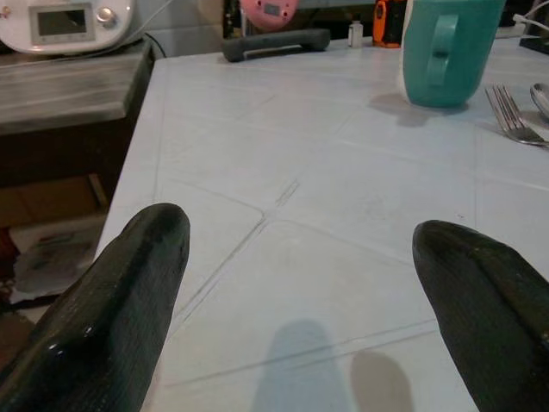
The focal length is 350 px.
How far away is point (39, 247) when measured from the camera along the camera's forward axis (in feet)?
3.031

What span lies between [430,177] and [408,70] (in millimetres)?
147

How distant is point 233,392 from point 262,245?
0.250ft

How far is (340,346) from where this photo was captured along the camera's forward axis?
127 mm

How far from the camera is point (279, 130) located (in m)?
0.312

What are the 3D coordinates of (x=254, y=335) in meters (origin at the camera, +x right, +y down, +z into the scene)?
(-0.008, 0.049, 0.133)

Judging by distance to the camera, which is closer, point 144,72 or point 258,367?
point 258,367

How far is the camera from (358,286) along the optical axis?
0.151m

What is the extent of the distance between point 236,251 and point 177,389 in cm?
7.2

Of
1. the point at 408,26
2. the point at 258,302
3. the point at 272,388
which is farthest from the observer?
the point at 408,26

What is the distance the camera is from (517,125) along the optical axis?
10.77 inches

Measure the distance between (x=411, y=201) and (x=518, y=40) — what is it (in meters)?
0.640

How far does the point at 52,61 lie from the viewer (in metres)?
0.704

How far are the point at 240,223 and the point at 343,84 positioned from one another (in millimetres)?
307

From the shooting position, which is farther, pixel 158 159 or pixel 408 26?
pixel 408 26

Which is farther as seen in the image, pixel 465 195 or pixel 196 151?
pixel 196 151

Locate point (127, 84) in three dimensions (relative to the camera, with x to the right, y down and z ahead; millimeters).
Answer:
(-213, -176, 502)

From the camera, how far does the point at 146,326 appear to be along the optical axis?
0.071m

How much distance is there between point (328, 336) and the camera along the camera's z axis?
131mm

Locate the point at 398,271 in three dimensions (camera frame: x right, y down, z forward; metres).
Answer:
(0.056, 0.029, 0.157)

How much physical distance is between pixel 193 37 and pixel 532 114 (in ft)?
3.077

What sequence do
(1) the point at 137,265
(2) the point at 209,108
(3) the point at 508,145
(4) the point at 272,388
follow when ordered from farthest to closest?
1. (2) the point at 209,108
2. (3) the point at 508,145
3. (4) the point at 272,388
4. (1) the point at 137,265

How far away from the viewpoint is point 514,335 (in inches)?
2.39
